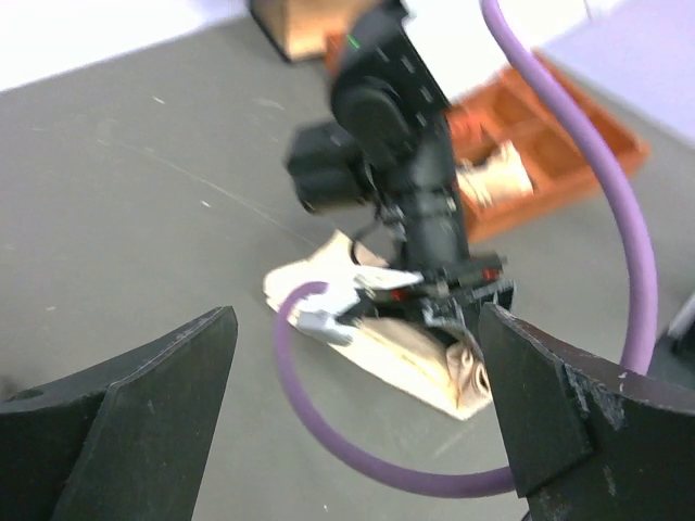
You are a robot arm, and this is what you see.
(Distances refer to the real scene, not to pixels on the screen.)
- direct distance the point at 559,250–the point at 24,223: 55 centimetres
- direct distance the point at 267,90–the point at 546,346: 54 centimetres
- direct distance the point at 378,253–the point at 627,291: 26 centimetres
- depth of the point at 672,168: 55 centimetres
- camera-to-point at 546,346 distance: 10 centimetres
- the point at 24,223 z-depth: 41 centimetres
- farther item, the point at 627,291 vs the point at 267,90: The point at 267,90
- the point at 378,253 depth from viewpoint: 43 centimetres
